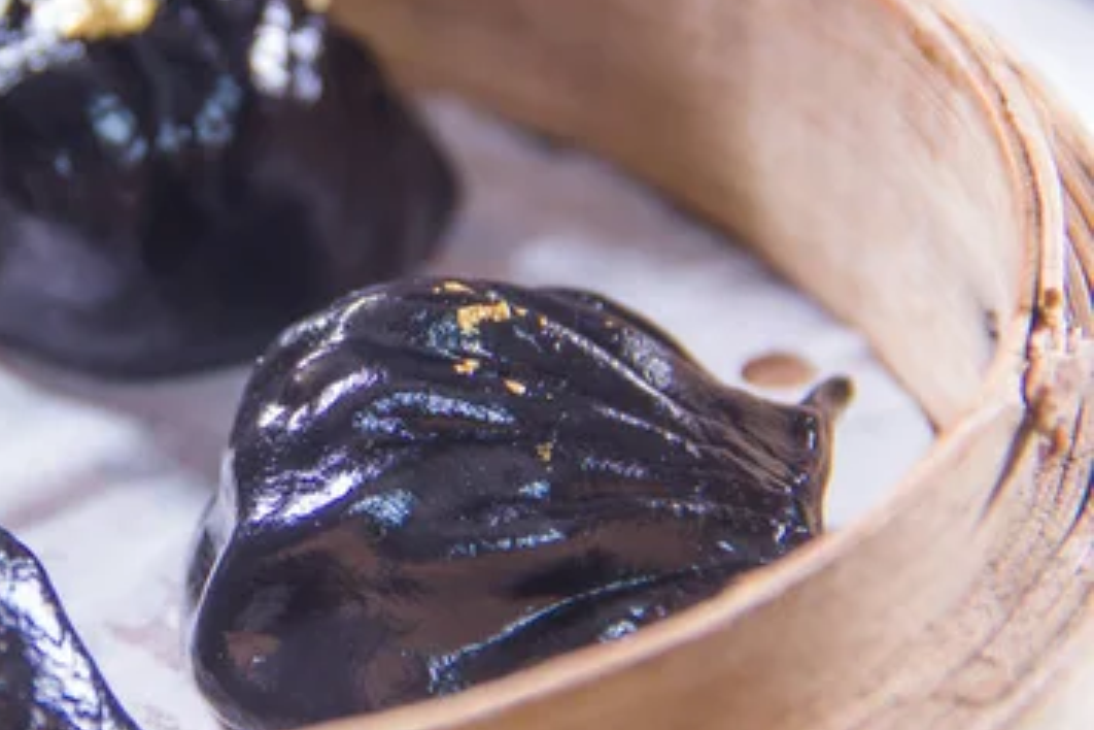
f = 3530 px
**Question:** When you look at this picture and think about how far things are from the camera, which would you say is nearer, the black dumpling @ column 477, row 496 or the gold leaf garnish @ column 97, row 10?
a) the gold leaf garnish
b) the black dumpling
**Answer:** b

**Question:** What is the longest dimension of the black dumpling @ column 477, row 496?
a) 0.109 m
b) 0.029 m
c) 0.056 m
d) 0.214 m
**Answer:** c

